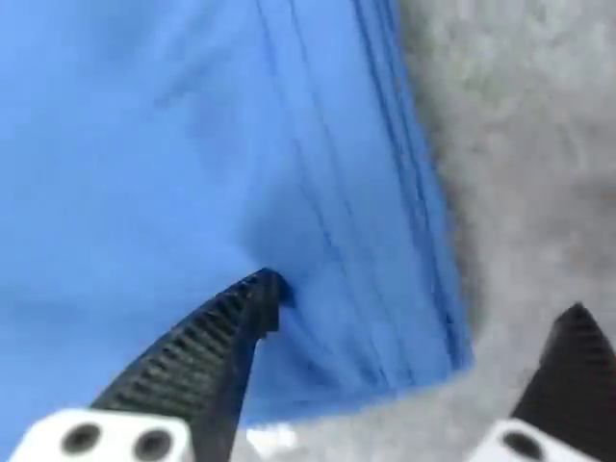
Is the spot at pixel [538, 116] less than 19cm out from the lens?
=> yes
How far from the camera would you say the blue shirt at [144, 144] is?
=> around 12.1cm
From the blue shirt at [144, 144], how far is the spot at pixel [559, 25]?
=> around 10.7cm
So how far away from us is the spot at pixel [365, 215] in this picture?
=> around 11.5cm
